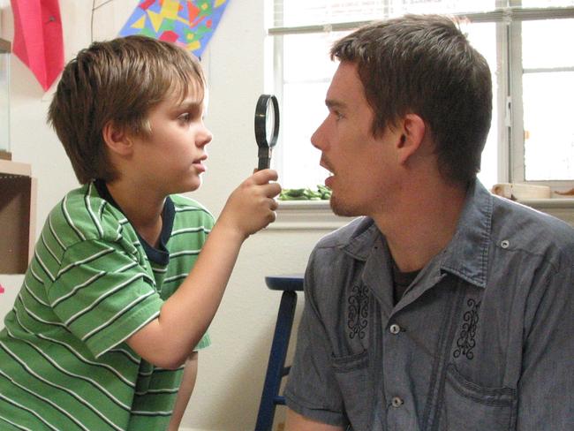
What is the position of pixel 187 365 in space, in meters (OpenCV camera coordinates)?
(-0.20, 0.31, 1.35)

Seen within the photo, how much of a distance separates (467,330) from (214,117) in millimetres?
1512

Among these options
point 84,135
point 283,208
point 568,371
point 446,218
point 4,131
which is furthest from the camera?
point 283,208

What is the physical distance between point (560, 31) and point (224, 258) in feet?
5.77

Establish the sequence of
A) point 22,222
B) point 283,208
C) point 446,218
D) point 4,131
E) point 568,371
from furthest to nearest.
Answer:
point 283,208 → point 4,131 → point 22,222 → point 446,218 → point 568,371

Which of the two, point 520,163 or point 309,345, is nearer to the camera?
point 309,345

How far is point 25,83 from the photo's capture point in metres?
2.40

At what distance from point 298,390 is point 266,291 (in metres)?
1.12

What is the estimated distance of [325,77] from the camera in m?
2.42

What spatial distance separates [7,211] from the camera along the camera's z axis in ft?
4.97

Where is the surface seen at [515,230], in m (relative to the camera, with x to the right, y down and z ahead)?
(0.32, 0.02, 0.92)

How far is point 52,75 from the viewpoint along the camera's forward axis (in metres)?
2.38

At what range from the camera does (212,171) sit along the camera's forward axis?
2240 mm

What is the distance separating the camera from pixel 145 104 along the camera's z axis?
1148 mm

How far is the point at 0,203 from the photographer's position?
153 centimetres

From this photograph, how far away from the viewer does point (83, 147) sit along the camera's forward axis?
120 centimetres

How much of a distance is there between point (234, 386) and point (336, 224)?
0.64m

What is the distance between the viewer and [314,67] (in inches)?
96.0

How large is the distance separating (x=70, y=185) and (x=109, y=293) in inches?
59.1

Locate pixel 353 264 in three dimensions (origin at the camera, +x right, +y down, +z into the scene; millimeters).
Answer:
(107, 79, 1048)

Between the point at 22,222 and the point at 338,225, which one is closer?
the point at 22,222

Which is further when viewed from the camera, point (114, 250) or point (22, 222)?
point (22, 222)

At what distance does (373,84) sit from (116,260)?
486 mm
